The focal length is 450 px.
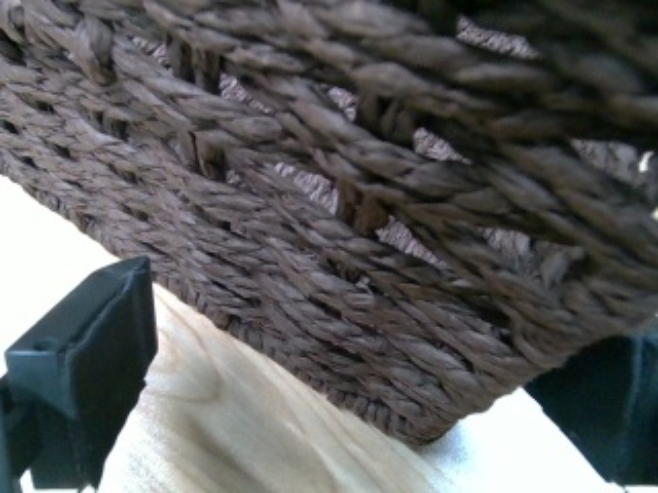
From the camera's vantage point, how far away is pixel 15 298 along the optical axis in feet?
0.40

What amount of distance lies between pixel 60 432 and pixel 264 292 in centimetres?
4.6

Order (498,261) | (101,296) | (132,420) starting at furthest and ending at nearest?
(132,420), (101,296), (498,261)

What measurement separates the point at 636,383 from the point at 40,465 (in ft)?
0.28

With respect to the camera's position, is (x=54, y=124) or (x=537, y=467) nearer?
(x=54, y=124)

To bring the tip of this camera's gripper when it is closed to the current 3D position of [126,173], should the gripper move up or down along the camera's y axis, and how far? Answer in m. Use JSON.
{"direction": "up", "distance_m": 0.021}

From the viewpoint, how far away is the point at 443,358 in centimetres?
7.6

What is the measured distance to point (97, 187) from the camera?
0.305ft

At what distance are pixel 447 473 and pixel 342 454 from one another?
0.089 ft

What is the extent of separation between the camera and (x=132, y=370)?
75mm

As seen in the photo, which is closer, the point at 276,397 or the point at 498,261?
the point at 498,261

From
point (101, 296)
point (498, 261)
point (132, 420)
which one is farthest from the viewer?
point (132, 420)

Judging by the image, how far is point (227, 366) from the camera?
0.12 meters

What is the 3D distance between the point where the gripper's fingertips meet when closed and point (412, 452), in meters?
0.05

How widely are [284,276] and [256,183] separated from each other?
0.02 metres

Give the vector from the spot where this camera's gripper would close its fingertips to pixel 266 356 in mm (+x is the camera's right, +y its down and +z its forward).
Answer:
(-16, 24, 10)

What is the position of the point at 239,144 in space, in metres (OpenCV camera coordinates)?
(-0.013, -0.015, 0.063)

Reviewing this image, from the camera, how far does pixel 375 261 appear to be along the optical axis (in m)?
0.07

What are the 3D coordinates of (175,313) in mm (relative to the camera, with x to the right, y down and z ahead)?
(-44, 19, 125)

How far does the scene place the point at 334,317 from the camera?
8.5 cm

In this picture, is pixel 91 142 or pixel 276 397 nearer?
pixel 91 142

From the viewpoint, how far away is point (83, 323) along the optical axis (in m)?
0.06

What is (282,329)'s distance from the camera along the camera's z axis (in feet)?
0.34

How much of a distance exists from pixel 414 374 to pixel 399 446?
0.04 metres

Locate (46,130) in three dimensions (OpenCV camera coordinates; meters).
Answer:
(-0.059, -0.024, 0.087)

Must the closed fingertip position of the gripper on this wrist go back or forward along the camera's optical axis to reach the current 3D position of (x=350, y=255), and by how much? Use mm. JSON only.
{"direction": "back", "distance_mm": 44}

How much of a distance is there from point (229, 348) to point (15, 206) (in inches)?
3.47
